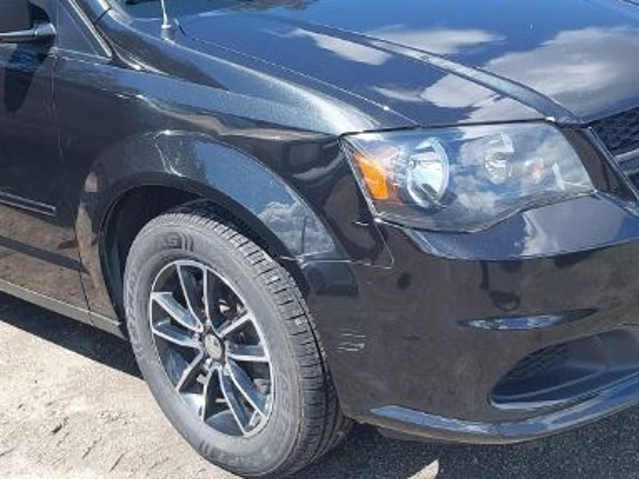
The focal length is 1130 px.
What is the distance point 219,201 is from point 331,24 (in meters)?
0.58

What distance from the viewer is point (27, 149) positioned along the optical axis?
344cm

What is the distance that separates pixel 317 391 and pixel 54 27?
1.33 metres

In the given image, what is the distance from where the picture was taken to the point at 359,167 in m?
2.68

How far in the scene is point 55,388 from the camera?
12.8 feet

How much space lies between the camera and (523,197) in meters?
2.67

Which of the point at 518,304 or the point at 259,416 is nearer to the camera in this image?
the point at 518,304

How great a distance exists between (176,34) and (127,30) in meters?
0.15

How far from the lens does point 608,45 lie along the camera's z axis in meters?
2.97

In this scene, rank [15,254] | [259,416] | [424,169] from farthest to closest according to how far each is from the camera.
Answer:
1. [15,254]
2. [259,416]
3. [424,169]

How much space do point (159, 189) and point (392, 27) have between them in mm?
787

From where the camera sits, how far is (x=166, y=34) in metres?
3.09

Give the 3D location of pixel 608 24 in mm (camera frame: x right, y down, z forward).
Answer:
(761, -573, 3085)

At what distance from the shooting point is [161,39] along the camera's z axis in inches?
121

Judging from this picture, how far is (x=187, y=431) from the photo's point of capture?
3.35 metres

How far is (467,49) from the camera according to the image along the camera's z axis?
292 centimetres

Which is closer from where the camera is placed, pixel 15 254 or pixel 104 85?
pixel 104 85

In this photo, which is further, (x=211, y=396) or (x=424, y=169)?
(x=211, y=396)

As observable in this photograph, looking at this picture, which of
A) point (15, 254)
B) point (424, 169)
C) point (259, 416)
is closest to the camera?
point (424, 169)

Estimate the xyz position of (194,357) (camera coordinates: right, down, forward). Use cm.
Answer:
(-36, 34, 328)

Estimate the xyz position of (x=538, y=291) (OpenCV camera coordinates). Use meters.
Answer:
(0.49, 0.12, 2.65)

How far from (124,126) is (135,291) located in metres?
0.50

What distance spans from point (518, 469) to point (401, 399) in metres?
0.59
